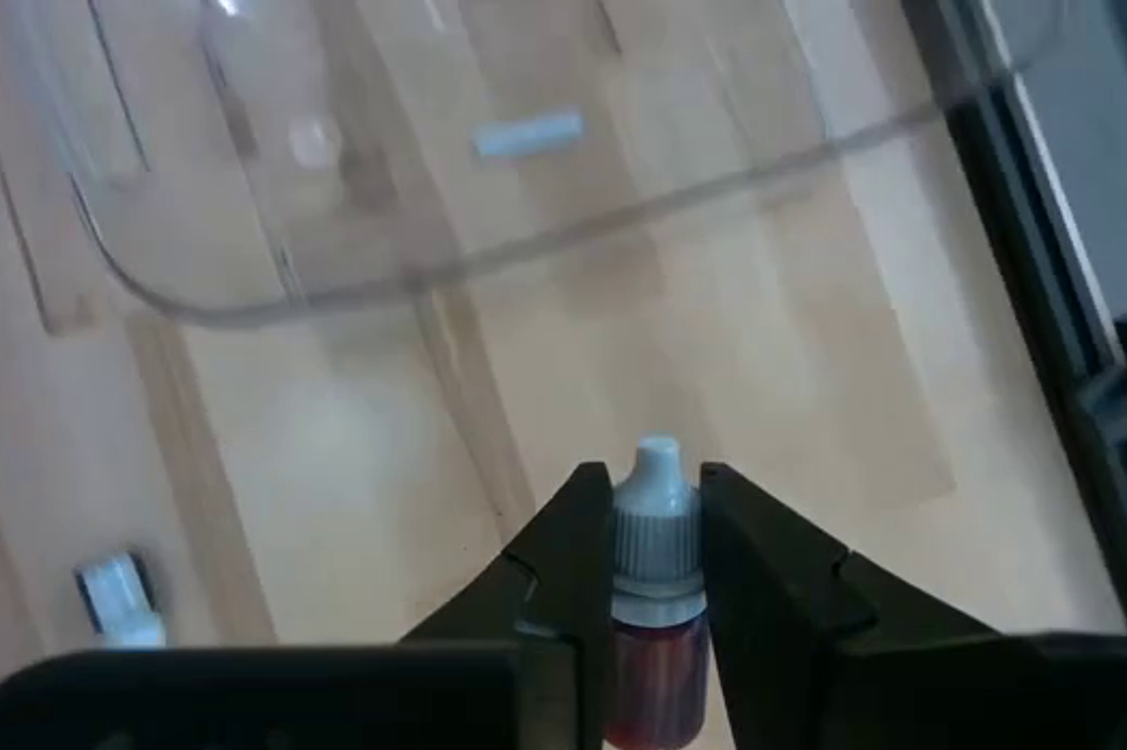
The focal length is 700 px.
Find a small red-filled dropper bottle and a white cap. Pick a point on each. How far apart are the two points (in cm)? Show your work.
Small red-filled dropper bottle: pixel (654, 723), depth ≈ 10.5 cm
White cap: pixel (659, 581), depth ≈ 9.9 cm
Gap across the image ≈ 2.3 cm
Depth gap = 10.5 - 9.9 = 0.6 cm
Total distance = √(gap across the image² + depth gap²) = √(2.3² + 0.6²) = 2.4 cm
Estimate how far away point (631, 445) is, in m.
0.27
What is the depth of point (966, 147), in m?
0.29
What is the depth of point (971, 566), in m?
0.28
